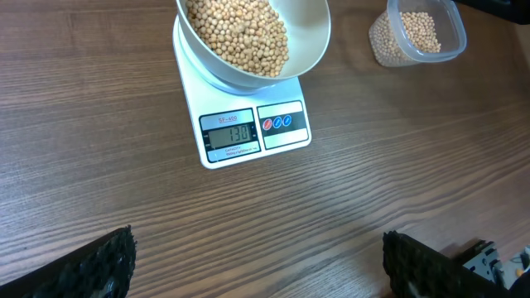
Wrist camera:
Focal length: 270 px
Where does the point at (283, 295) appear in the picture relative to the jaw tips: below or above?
In the picture, the point at (283, 295) is below the jaw tips.
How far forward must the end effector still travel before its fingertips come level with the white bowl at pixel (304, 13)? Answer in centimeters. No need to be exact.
That'd be 29 cm.
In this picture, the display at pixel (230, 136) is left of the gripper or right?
Left, no doubt.
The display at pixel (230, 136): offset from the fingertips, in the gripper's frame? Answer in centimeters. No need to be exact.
Move 4 cm to the left, 5 cm down and 22 cm forward.
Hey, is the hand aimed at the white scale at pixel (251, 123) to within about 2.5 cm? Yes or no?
No
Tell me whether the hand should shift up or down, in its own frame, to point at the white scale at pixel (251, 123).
You'd move down.
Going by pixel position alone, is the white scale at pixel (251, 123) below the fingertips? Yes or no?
No.
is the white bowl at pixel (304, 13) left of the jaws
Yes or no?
No
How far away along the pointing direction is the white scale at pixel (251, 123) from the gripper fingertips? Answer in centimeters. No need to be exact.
I'd say 24 cm.
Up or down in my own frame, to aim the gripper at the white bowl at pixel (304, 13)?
The gripper should go up.
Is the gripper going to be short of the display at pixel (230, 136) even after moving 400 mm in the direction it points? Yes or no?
No
